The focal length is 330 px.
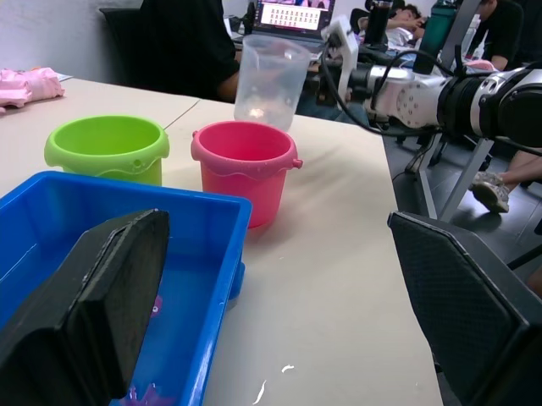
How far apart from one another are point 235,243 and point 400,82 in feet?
1.05

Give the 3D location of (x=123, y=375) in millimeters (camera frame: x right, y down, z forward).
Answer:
(-29, 35, 67)

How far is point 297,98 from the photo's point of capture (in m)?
0.49

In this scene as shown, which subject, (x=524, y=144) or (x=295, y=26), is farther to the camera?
(x=295, y=26)

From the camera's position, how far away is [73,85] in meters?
0.75

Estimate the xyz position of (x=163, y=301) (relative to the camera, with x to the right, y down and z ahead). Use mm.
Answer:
(-86, 83, 277)

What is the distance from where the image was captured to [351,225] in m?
0.41

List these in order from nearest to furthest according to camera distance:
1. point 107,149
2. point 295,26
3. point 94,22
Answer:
point 107,149
point 94,22
point 295,26

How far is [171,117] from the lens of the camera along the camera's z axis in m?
0.65

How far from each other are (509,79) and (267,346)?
1.131 ft

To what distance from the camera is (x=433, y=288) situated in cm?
7.7

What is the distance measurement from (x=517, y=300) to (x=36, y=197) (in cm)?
32.9

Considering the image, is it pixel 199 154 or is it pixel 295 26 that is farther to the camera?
pixel 295 26

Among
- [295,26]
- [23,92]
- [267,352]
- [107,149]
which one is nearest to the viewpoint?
[267,352]

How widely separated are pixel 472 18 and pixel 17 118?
132.3cm

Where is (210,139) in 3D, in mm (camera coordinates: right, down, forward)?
(-66, -73, 385)

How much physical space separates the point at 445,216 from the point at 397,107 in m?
1.17

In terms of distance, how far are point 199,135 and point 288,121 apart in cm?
20.1

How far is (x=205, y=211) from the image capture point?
289 millimetres

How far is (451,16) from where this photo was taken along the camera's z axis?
1090 mm

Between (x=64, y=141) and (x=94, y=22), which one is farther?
(x=94, y=22)

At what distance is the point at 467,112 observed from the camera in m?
0.36

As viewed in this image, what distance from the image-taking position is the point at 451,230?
0.08 meters
